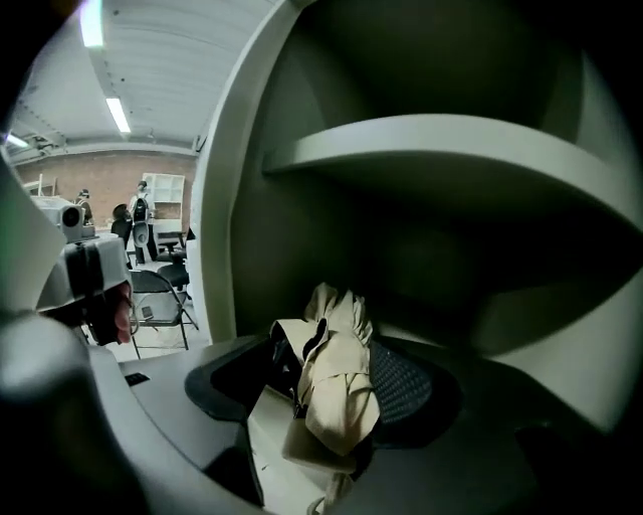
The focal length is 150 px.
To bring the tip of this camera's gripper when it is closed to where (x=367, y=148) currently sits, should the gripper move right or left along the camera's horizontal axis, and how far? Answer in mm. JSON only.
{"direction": "right", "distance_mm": 31}

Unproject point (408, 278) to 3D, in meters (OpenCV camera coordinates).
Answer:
(0.215, 0.048, 0.342)

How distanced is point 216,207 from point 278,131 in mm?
99

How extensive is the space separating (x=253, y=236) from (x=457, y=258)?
0.389 metres

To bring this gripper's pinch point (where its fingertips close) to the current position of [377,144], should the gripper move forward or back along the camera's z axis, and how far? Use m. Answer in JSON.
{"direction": "back", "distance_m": 0.043}

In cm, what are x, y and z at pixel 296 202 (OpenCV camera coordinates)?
(-2.8, -6.4, 16.7)

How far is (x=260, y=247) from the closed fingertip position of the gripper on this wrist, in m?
0.093

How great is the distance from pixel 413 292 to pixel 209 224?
411mm

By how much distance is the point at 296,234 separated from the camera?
0.179 metres

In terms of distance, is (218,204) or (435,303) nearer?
(218,204)

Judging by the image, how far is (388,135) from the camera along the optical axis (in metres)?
0.058

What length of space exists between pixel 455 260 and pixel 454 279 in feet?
0.144

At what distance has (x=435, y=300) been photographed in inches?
12.14

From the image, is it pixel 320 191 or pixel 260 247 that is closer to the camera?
pixel 260 247

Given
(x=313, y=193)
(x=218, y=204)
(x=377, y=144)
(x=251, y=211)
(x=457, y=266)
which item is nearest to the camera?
(x=377, y=144)

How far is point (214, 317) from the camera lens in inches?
4.71

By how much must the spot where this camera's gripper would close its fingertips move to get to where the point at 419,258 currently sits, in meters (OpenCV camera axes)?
(0.238, -0.054, 0.214)

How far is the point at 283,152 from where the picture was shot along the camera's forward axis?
0.349 feet

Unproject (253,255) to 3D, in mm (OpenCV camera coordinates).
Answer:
(-66, -3, 142)

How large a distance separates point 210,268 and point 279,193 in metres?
0.098

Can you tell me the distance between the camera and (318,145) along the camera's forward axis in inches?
3.35

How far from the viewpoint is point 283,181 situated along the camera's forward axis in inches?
5.81

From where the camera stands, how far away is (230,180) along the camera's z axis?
0.103m

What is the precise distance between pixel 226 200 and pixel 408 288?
39.7 cm

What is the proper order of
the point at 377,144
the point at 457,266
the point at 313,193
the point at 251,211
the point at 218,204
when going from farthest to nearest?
the point at 457,266, the point at 313,193, the point at 251,211, the point at 218,204, the point at 377,144

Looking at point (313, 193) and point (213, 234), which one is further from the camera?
point (313, 193)

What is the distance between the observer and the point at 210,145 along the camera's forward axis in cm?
8.5
